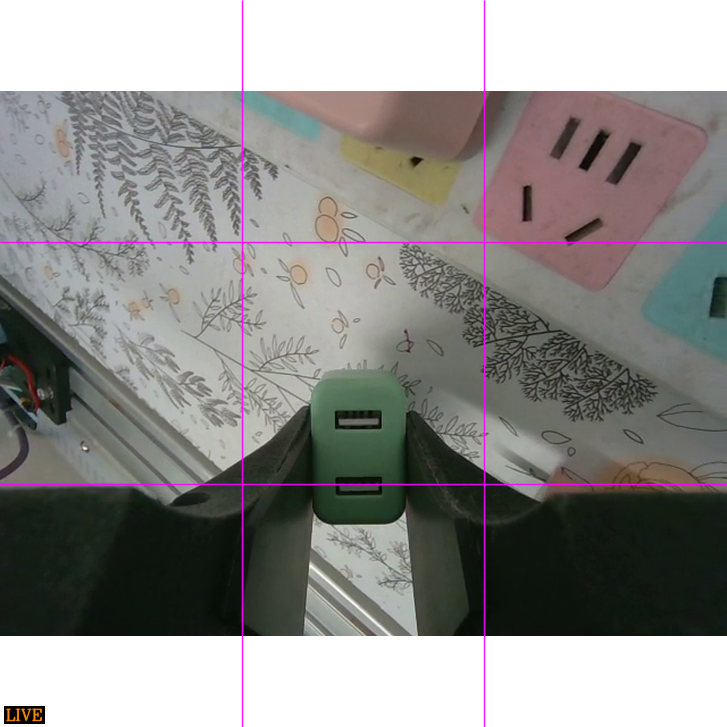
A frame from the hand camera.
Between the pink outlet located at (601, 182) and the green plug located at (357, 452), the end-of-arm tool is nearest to the green plug.
